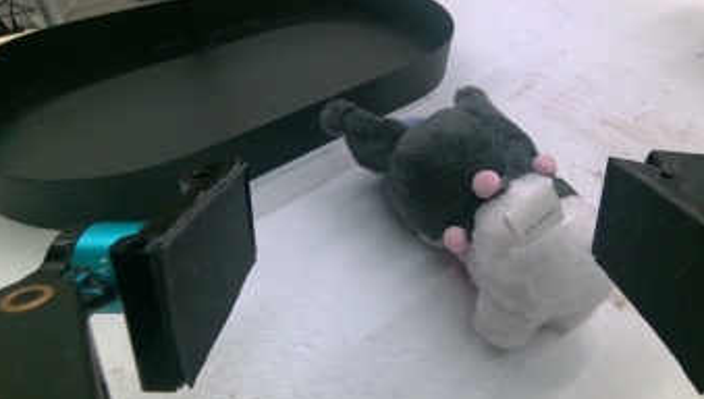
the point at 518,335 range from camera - 0.15 m
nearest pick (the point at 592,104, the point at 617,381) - the point at 617,381
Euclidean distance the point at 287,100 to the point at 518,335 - 0.19 m
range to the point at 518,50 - 0.34 m
